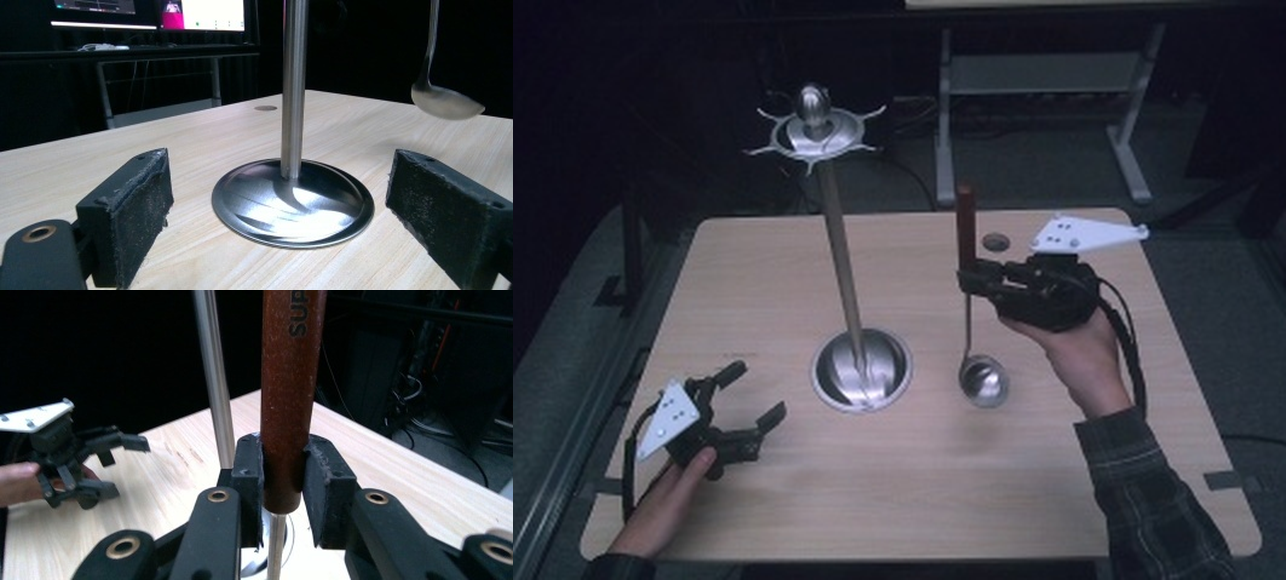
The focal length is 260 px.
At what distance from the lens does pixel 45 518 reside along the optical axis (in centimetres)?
39.2

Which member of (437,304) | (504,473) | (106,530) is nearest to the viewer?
(106,530)

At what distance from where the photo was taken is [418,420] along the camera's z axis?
1.553 metres

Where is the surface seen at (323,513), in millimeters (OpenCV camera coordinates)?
(19, 22, 75)

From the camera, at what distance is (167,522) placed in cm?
37.7

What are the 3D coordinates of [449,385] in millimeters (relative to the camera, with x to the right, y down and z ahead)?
(1040, -267, 1395)

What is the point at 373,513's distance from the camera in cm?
6.2

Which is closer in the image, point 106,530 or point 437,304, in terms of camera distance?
point 106,530

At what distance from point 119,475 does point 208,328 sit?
1.210 ft

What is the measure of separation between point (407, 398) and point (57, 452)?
1.494m

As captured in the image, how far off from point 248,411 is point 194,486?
242 millimetres

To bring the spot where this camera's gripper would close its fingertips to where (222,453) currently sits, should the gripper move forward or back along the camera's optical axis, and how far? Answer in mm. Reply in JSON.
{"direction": "forward", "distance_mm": 149}

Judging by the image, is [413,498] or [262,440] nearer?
[262,440]

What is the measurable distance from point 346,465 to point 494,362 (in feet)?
4.845

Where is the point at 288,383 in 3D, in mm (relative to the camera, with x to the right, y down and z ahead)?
(10, -16, 81)

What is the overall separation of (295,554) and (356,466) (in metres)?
0.194

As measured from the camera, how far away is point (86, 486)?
30.0 centimetres

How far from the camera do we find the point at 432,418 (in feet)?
5.096

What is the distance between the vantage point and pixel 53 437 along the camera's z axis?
0.316 metres

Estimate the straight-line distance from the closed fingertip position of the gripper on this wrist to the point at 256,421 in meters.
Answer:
0.461

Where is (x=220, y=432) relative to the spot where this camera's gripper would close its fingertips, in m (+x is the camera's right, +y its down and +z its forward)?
(-0.041, -0.011, 0.133)

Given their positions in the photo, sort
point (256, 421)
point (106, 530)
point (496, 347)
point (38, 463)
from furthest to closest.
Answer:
point (496, 347) > point (256, 421) > point (106, 530) > point (38, 463)

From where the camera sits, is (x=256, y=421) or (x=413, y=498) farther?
(x=256, y=421)

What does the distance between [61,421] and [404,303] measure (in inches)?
46.64

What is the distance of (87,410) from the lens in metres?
0.870

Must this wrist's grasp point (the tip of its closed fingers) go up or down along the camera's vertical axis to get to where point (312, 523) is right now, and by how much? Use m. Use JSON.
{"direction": "down", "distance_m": 0.020}

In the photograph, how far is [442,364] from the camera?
141.8 centimetres
